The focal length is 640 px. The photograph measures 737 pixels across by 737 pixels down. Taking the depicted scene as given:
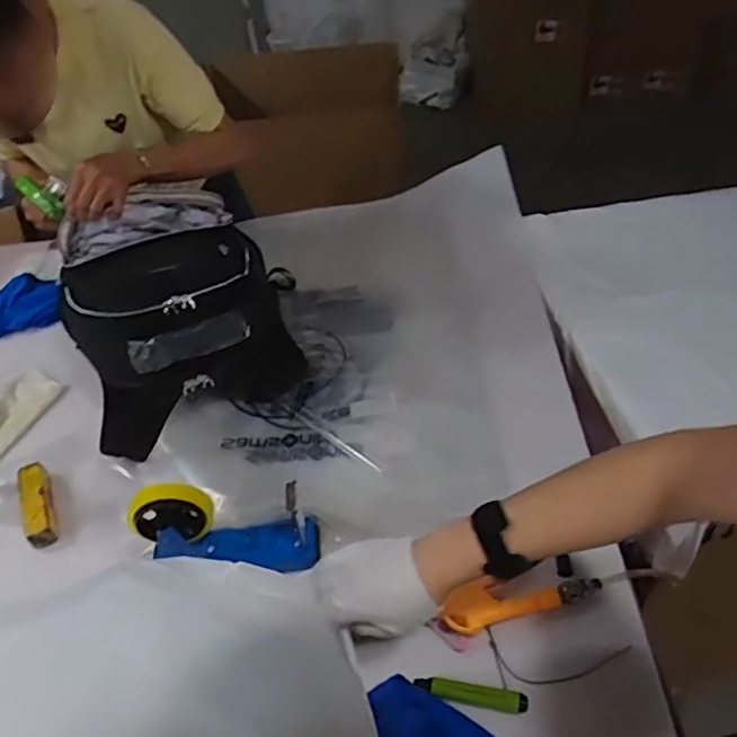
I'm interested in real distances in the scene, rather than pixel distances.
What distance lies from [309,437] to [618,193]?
3.228ft

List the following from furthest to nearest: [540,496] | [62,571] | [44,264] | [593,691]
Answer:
[44,264] > [62,571] > [593,691] > [540,496]

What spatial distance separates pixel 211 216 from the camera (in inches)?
40.52

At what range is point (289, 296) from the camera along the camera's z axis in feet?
3.92

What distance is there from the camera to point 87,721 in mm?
391

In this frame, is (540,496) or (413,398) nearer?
(540,496)

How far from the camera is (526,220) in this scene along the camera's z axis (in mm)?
1419

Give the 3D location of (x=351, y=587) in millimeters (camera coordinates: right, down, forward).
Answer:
(-16, 200, 580)

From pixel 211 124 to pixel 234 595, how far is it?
831 millimetres

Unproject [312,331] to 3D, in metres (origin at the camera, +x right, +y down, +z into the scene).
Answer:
(-0.100, -0.066, 1.145)

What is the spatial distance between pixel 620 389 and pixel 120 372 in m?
0.79

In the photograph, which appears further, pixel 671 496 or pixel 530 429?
pixel 530 429

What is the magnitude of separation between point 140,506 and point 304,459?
26.9 centimetres

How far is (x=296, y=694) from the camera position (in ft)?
1.52

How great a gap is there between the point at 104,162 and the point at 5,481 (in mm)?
484

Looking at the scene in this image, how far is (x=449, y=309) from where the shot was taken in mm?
1558

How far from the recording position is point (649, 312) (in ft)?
3.85

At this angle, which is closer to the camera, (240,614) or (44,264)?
(240,614)

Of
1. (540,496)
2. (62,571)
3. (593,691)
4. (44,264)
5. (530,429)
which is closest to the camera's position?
(540,496)

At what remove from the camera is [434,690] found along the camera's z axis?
681 millimetres

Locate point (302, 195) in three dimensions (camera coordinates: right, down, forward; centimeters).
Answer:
(-20.8, -54.7, 201.4)

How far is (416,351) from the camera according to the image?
1.05 m

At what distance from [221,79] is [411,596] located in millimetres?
2176
